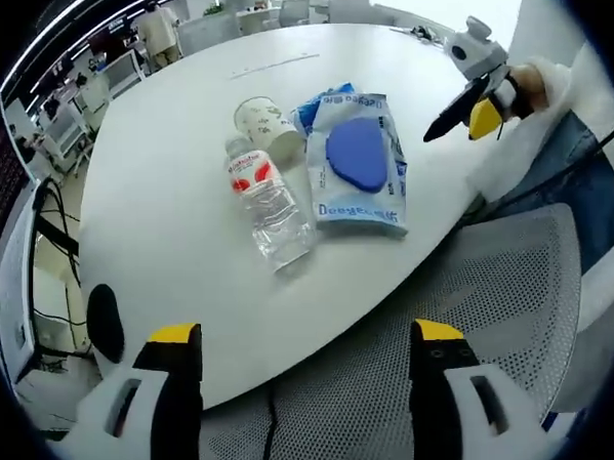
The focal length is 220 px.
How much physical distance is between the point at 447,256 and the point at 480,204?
0.423ft

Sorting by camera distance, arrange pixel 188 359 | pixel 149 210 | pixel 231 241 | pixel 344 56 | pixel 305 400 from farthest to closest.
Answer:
pixel 344 56 → pixel 149 210 → pixel 231 241 → pixel 305 400 → pixel 188 359

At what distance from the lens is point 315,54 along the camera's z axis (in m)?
0.51

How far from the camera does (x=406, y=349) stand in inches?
6.24

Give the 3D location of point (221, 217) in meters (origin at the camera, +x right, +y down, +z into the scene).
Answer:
(-0.103, -0.015, 0.249)

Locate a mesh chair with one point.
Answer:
(484,284)

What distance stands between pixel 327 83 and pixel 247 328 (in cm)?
48.4

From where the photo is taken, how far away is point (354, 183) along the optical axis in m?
0.24

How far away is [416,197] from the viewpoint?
0.26 m

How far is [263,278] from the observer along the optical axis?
0.707 feet

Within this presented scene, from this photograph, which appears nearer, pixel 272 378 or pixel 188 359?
pixel 188 359

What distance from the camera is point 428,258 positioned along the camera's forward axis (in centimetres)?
23.1

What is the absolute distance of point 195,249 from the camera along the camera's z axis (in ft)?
0.75

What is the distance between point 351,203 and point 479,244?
0.16m

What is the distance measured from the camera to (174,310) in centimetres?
19.7

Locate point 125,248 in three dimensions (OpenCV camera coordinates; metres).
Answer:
(-0.262, 0.027, 0.230)

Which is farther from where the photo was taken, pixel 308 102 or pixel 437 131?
pixel 308 102

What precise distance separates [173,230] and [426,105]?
54.6 centimetres
